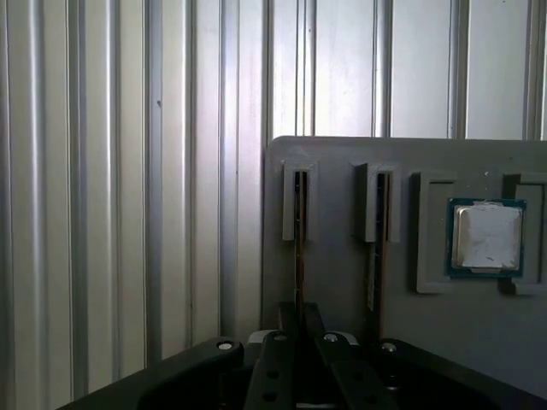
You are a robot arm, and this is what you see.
At what distance from the camera does the ribbed aluminium table @ x=129, y=171 appear?
17.5 centimetres

Is the grey slotted holder @ x=333, y=283 less than 40 centimetres from the camera? Answer yes or no.
yes

Need depth of point x=184, y=136 from the camera.
17.4 centimetres

Straight-line distance, the ribbed aluminium table @ x=129, y=171 to point x=508, y=101?
20.0 centimetres

